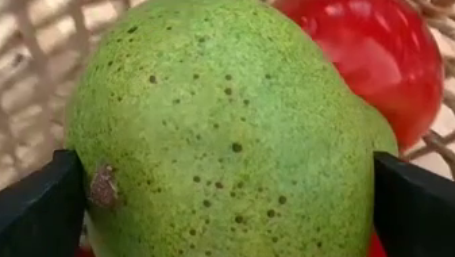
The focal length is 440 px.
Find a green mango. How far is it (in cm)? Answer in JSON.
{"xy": [220, 157], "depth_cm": 8.5}
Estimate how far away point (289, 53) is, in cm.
9.6
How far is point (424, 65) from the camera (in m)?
0.157
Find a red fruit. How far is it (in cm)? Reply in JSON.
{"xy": [376, 49], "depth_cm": 15.5}
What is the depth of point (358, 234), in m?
0.093
